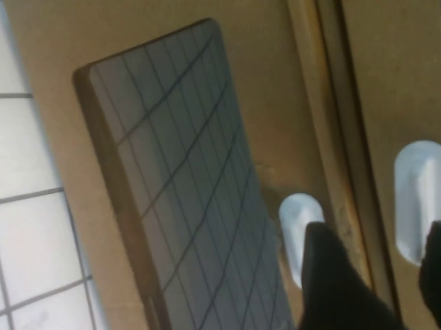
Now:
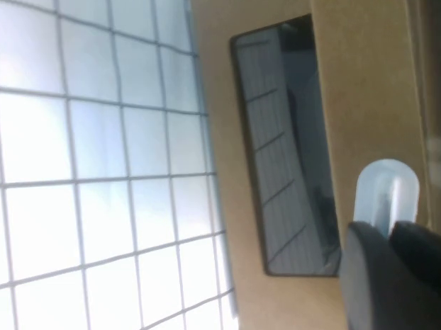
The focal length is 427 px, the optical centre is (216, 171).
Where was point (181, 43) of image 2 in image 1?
out of view
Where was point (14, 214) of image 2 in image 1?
out of view
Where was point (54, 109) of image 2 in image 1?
out of view
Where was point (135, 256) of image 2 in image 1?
out of view
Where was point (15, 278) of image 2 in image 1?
out of view
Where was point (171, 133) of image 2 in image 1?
out of view
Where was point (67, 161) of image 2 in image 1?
out of view
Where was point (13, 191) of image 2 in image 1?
out of view
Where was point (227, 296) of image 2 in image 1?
out of view
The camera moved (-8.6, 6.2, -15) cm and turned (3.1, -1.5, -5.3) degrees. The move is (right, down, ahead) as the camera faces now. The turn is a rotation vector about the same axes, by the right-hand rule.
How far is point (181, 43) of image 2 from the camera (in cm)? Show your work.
Match in image 1: out of view, so can't triangulate
Depth by eye: about 34.3 cm
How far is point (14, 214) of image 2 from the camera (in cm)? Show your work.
Match in image 1: out of view, so can't triangulate
Depth by eye: about 21.7 cm
